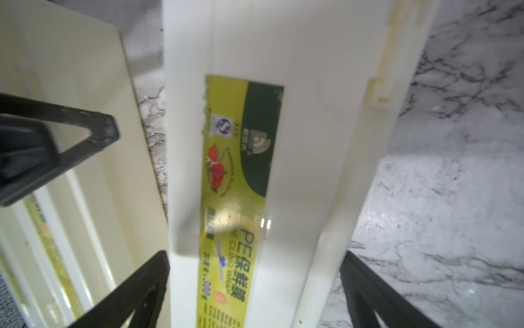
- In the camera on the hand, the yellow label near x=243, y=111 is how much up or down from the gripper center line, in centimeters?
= 7.3 up
